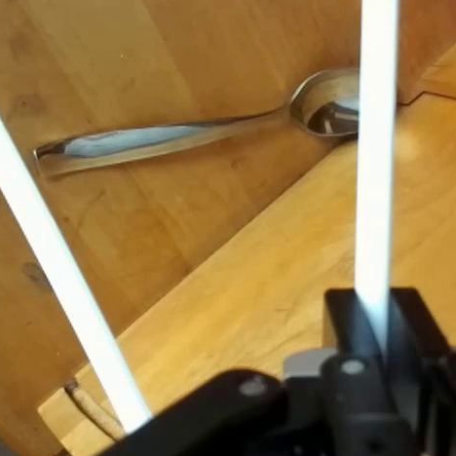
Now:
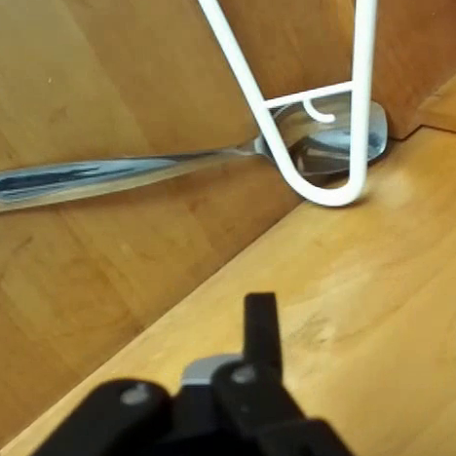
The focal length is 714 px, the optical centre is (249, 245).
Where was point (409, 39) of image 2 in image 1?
[415, 17]
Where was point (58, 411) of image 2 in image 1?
[124, 340]
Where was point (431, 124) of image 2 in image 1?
[432, 90]
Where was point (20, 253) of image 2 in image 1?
[95, 205]
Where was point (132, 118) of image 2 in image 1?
[186, 87]
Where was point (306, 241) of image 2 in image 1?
[330, 192]
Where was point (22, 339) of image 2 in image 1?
[95, 279]
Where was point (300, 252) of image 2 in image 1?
[326, 202]
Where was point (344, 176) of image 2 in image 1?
[358, 137]
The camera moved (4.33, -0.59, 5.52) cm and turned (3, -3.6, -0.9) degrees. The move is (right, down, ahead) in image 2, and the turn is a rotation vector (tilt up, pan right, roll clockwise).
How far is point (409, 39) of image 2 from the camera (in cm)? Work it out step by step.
In image 1: (415, 17)
Lens distortion: small
With the camera's turn undone = (415, 17) rotated by (-3, 3.6, 0.9) degrees = (463, 57)
Parallax in x = 463 - 409 = 54 px
Pixels from centre = 463 - 249 = 214 px
Depth = (focal length * move right - pixels from centre * move ahead) / parallax = (714 * 4.33 - 214 * 5.52) / 54 = (3091.62 - 1181.28) / 54 = 1910.34 / 54 = 35.4 cm
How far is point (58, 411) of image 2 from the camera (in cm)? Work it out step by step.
In image 1: (124, 340)
Lens distortion: small
With the camera's turn undone = (124, 340) rotated by (-3, 3.6, 0.9) degrees = (167, 376)
Parallax in x = 167 - 58 = 109 px
Pixels from centre = 167 - 249 = -82 px
Depth = (focal length * move right - pixels from centre * move ahead) / parallax = (714 * 4.33 - (-82) * 5.52) / 109 = (3091.62 - (-452.64)) / 109 = 3544.26 / 109 = 32.5 cm
